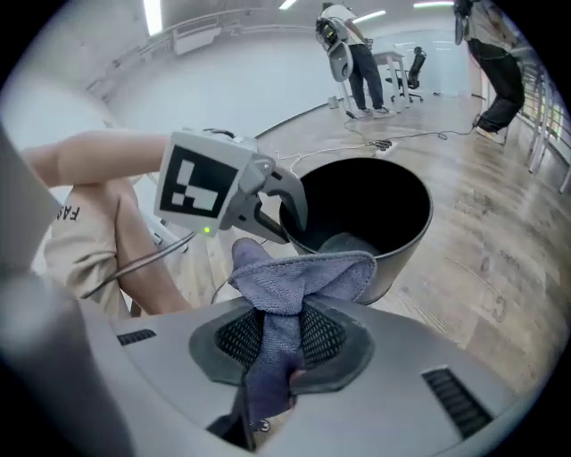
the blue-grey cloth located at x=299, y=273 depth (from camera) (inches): 3.5
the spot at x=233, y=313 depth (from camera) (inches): 2.6
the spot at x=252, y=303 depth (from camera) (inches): 3.2
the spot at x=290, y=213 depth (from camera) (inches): 8.5
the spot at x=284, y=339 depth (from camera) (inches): 3.3
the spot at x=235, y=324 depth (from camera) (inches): 2.4
